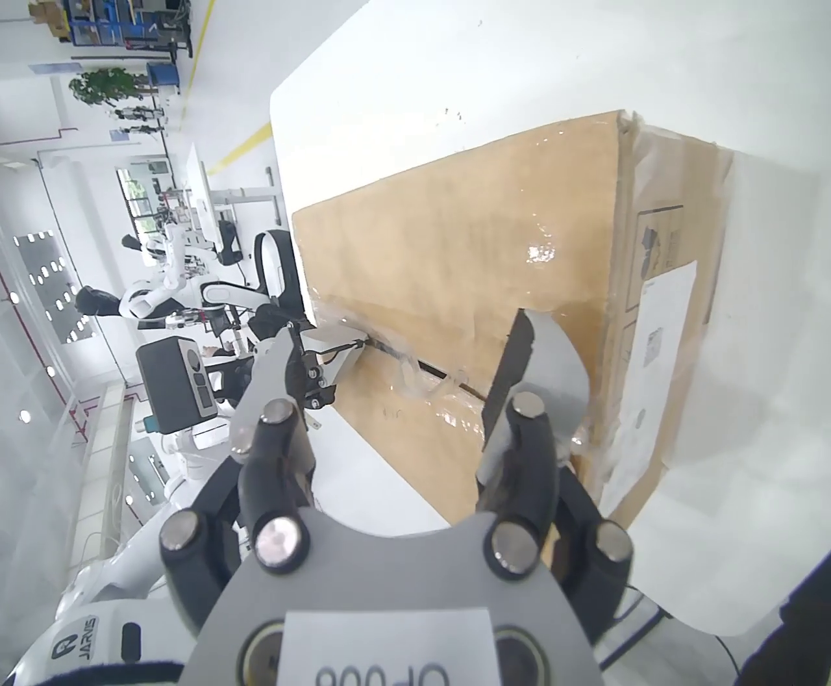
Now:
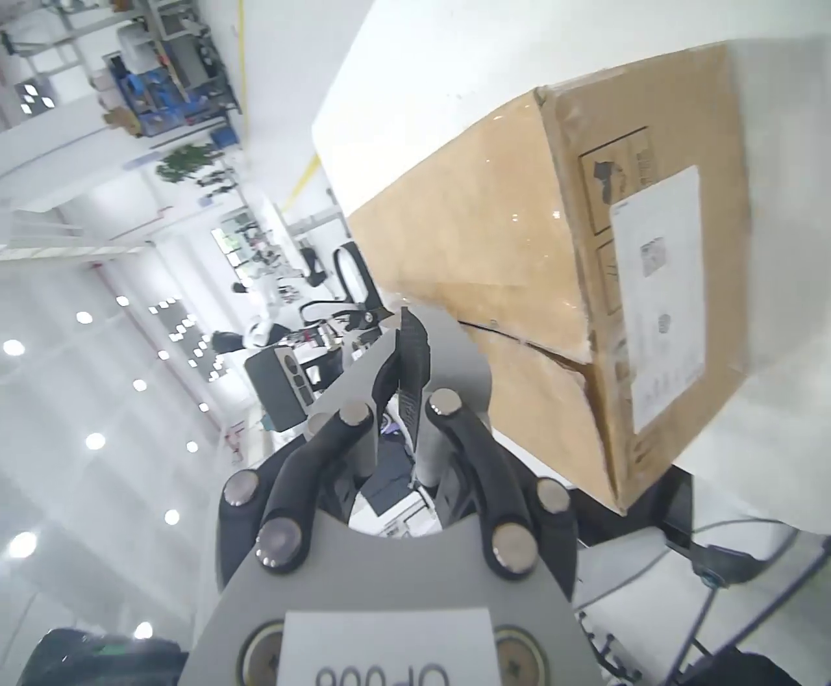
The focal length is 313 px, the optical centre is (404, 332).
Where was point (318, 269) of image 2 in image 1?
[234, 247]
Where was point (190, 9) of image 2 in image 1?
out of view
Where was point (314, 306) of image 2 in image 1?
[220, 287]
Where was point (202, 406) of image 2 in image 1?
[50, 370]
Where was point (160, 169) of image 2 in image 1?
[75, 83]
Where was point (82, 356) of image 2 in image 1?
out of view
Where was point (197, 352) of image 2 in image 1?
[59, 304]
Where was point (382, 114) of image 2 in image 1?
[362, 106]
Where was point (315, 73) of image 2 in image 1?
[288, 45]
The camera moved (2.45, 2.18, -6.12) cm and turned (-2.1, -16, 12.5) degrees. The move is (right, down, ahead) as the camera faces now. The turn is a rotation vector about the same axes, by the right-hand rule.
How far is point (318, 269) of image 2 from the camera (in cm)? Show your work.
Match in image 1: (234, 247)
Lens distortion: small
With the camera's turn undone = (234, 247) rotated by (2.1, 16, -12.5) degrees = (320, 271)
Shift in x = 320 - 318 = 2 px, too small to triangulate
Estimated depth ≈ 448.8 cm
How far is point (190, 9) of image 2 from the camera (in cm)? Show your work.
Match in image 1: out of view, so can't triangulate
Estimated depth ≈ 331.4 cm
